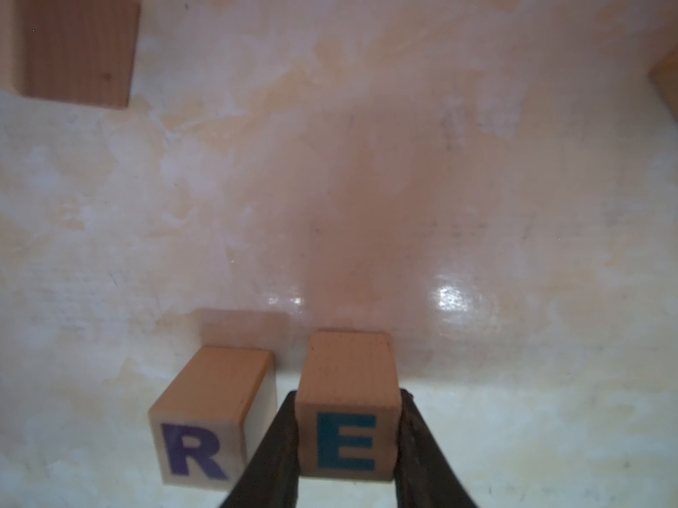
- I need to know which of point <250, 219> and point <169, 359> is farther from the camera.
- Point <169, 359>, by depth.
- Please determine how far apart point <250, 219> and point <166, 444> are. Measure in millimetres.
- About 70 mm.
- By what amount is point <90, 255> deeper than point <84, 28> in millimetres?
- That's about 40 mm.
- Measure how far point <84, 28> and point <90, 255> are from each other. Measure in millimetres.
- Looks like 71 mm.
